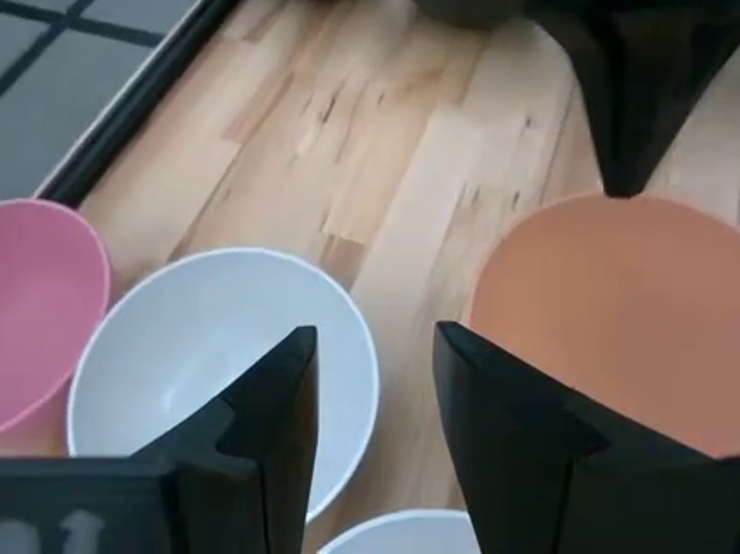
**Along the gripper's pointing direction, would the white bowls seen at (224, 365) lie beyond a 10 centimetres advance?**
Yes.

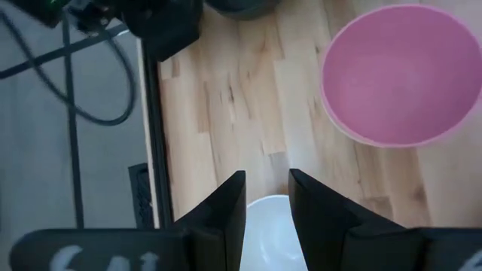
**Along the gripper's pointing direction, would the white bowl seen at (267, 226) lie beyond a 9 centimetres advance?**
Yes.

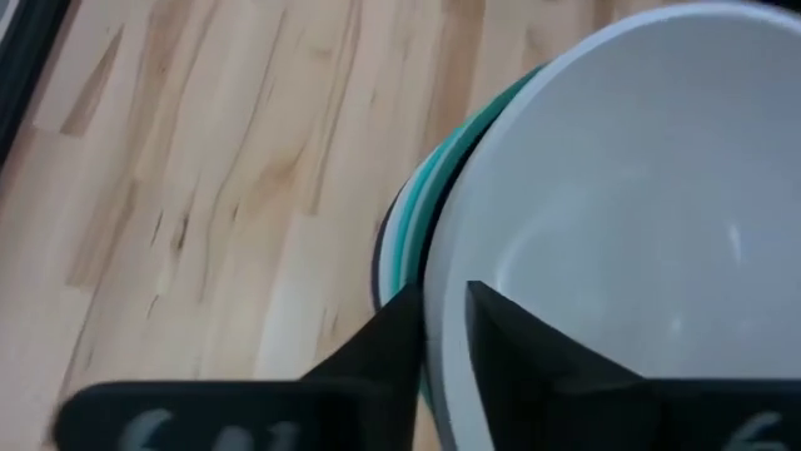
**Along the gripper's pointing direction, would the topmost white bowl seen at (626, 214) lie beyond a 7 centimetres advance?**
No.

